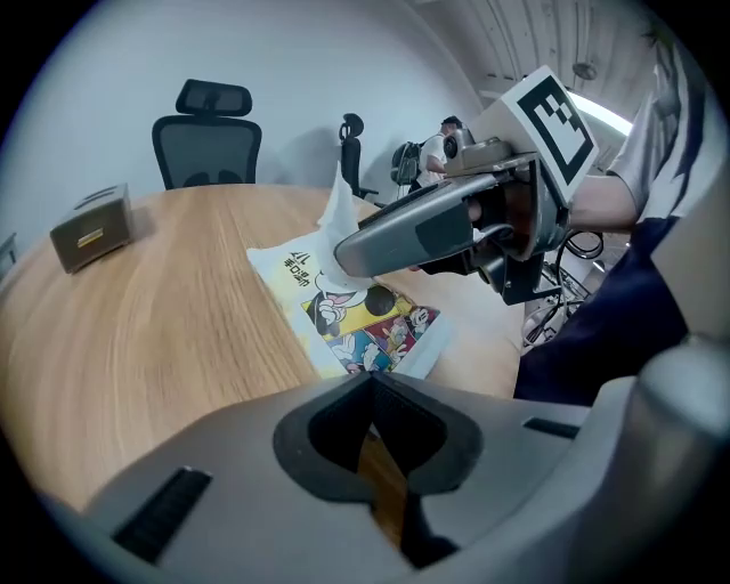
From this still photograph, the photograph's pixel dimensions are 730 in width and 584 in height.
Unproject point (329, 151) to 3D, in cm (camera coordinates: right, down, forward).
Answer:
(-31.3, -114.8, 118.6)

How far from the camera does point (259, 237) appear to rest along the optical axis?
0.688ft

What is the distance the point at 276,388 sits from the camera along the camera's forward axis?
3.38 inches

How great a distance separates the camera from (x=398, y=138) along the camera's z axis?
1.457 metres

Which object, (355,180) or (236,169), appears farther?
(355,180)

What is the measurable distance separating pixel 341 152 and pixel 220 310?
1.645 meters

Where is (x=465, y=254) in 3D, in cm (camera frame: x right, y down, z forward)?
(8.5, -3.0, 13.5)

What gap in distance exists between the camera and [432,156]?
1.202 m

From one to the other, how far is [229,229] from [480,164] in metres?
0.296

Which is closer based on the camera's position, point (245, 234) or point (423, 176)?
point (245, 234)

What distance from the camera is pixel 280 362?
9.9 cm

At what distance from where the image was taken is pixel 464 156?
0.083 m

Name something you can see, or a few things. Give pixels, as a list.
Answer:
- pack [359,319]

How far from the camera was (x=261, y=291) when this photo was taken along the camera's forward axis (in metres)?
0.140

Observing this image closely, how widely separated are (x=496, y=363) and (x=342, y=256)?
0.186 metres

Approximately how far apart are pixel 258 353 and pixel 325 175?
63.93 inches

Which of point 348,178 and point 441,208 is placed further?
point 348,178

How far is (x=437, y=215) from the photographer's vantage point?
0.077 meters
